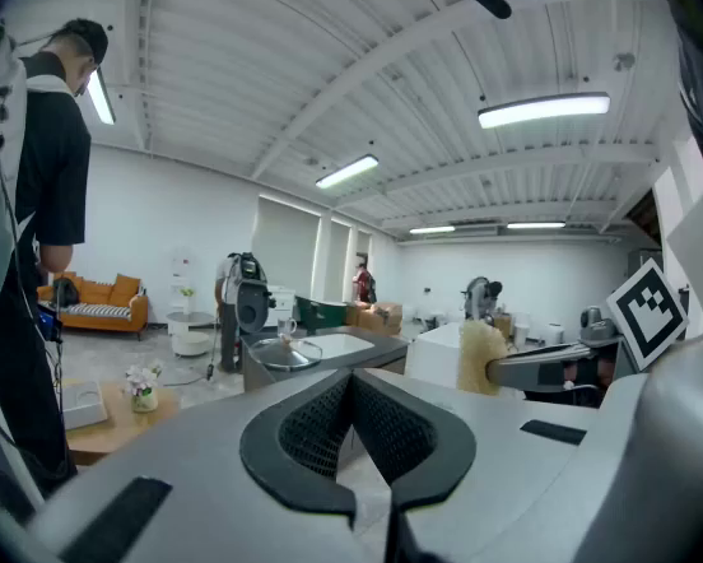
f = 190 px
far object the lid seen at (285, 353) vs the point at (516, 255): The point at (516, 255).
the point at (334, 154) depth value: 2.5 meters.
distance camera to the point at (196, 297): 2.6 meters.
more remote of the point at (334, 220) and the point at (452, 327): The point at (334, 220).
the point at (475, 257)/the point at (186, 194) farther from lens: The point at (475, 257).
Distance (the lid seen at (285, 353), the point at (475, 257)): 5.3 meters.
measured distance the point at (186, 194) to the point at (452, 327): 4.5 meters.
